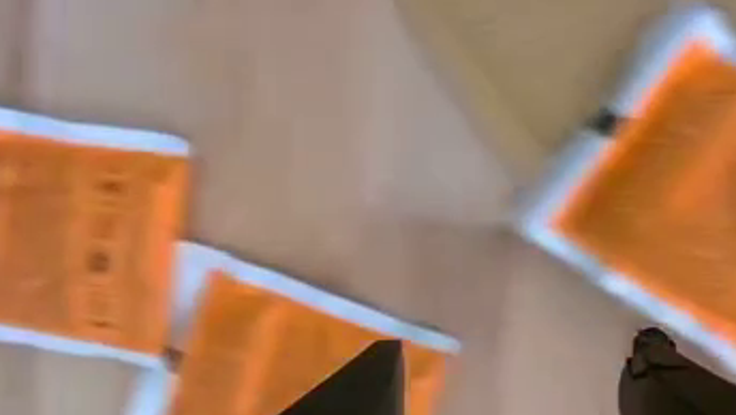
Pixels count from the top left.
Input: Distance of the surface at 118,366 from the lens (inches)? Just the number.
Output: 8.1
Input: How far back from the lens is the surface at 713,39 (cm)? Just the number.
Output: 15.7
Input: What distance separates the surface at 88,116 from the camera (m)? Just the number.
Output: 0.201
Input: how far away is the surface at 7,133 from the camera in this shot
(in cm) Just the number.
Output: 20.1
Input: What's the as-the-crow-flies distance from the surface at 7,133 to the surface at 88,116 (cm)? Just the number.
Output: 2.2
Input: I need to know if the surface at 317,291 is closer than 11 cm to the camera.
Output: No
